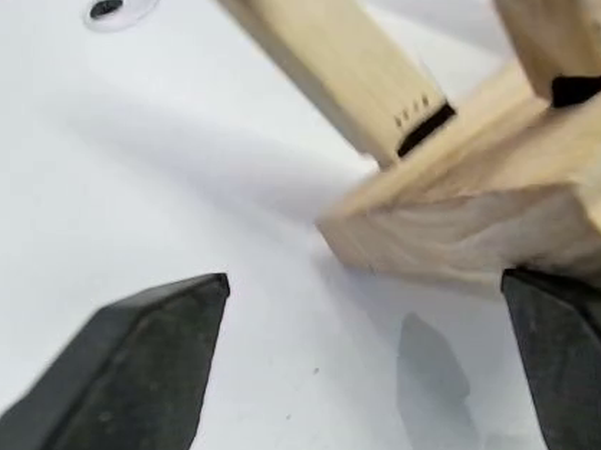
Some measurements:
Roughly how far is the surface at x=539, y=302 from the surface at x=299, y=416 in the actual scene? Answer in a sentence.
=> The vector from the surface at x=539, y=302 to the surface at x=299, y=416 has a length of 11.8 centimetres.
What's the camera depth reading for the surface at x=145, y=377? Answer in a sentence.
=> In camera coordinates, the surface at x=145, y=377 has a depth of 6.6 centimetres.
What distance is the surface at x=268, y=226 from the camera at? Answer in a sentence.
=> The range from the camera to the surface at x=268, y=226 is 22.5 centimetres.
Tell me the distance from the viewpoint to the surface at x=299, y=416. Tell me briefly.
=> The surface at x=299, y=416 sits 16.4 centimetres from the camera.
